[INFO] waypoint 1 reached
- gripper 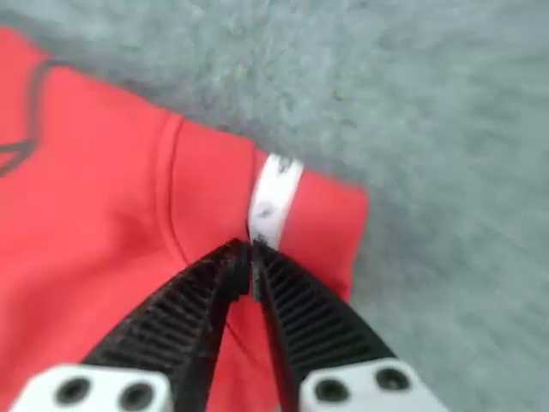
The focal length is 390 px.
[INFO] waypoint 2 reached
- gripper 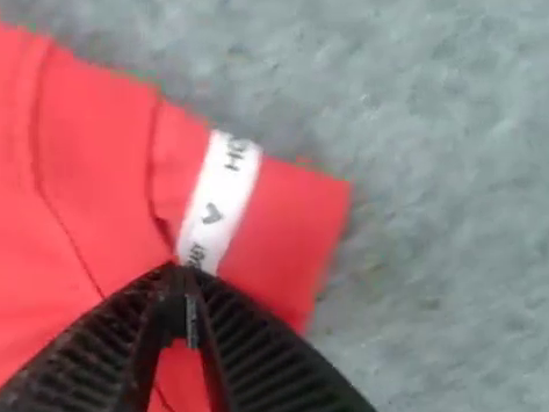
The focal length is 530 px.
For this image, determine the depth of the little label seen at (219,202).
Approx. 116 mm.
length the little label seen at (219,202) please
Approx. 31 mm.
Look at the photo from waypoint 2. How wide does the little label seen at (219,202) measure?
Approx. 12 mm.
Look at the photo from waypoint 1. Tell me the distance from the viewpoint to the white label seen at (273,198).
Approx. 119 mm.
